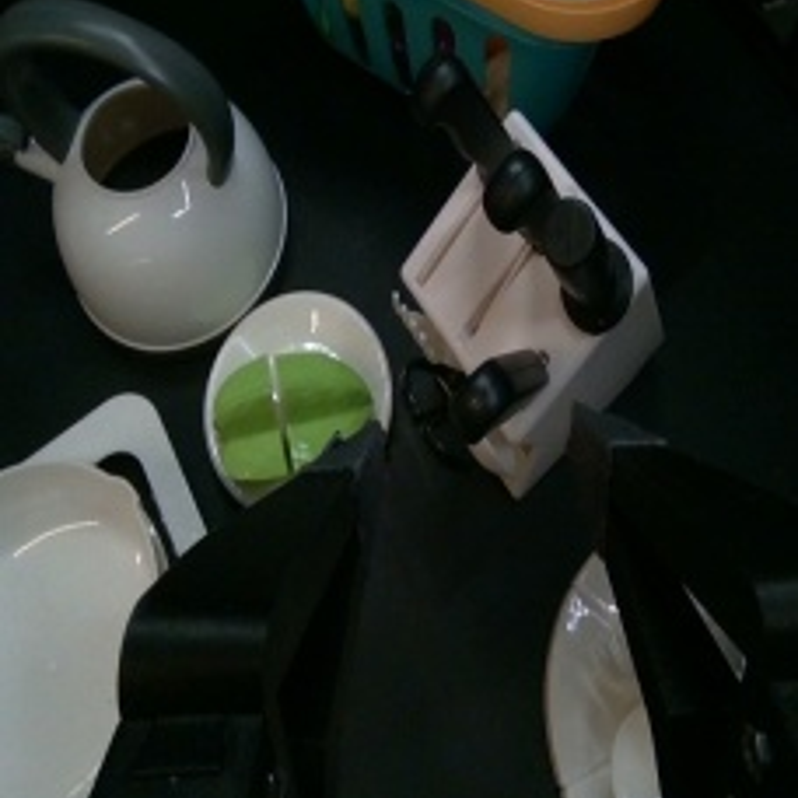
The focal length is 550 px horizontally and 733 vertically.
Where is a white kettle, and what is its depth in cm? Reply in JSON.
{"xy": [166, 257], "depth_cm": 26.9}
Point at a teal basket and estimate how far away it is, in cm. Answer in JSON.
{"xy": [526, 12], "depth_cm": 23.7}
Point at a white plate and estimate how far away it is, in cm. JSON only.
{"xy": [78, 554], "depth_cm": 22.5}
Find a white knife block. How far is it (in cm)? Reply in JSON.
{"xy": [481, 292], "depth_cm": 19.6}
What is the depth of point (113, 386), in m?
0.294
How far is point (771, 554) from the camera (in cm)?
7.7
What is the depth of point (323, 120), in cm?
36.0
